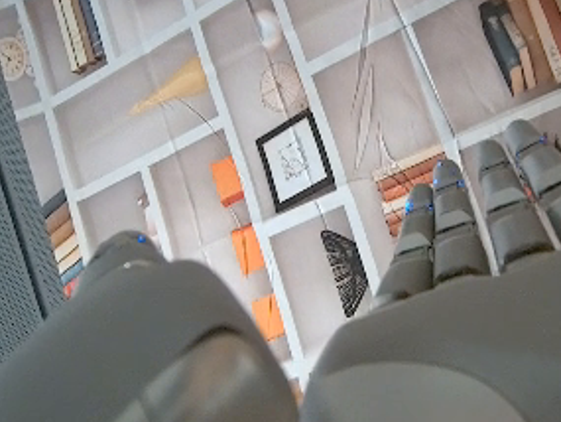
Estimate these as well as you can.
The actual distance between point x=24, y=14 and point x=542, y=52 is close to 868 millimeters.
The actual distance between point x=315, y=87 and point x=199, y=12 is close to 226 millimeters.
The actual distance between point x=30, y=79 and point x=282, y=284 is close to 567 millimeters.
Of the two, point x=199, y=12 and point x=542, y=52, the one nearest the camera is point x=542, y=52.
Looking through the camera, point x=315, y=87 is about 612 millimeters away.
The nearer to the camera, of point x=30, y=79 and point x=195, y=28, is point x=195, y=28.
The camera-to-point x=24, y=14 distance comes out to 881 millimeters.
